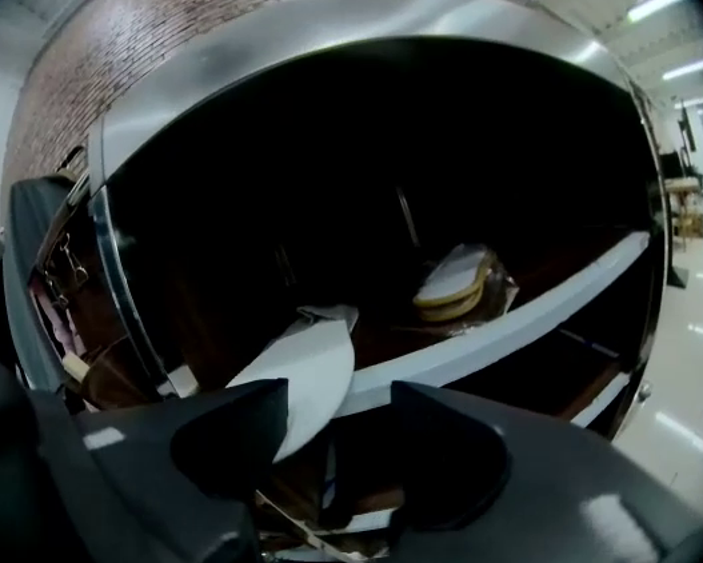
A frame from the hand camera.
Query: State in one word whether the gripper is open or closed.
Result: Open
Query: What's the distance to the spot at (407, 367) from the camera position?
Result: Depth: 15.1 centimetres.
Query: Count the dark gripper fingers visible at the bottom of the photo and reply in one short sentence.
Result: There are two dark gripper fingers.
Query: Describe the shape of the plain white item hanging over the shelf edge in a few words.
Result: Flat with a curved edge
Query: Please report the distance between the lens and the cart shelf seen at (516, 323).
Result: It's roughly 14.9 centimetres from the lens.
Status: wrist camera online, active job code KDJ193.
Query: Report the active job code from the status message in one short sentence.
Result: The active job code is KDJ193.
